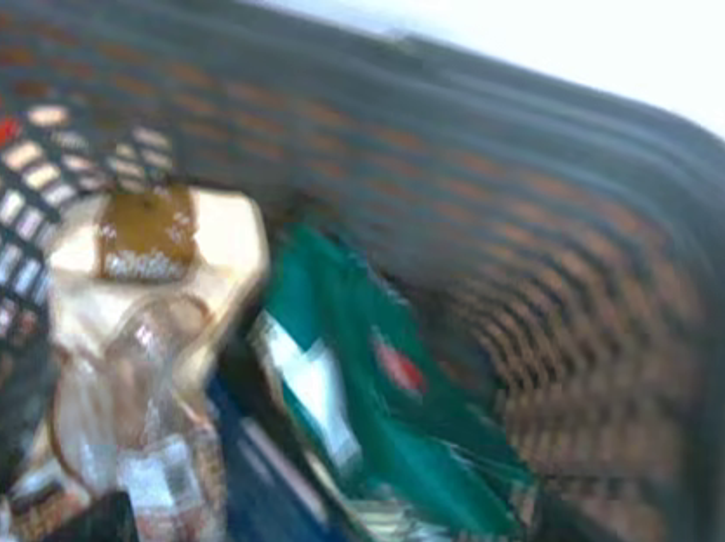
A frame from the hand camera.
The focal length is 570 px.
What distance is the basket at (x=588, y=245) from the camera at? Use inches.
Approx. 10.8in.
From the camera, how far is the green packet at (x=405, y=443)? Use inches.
Approx. 10.7in.
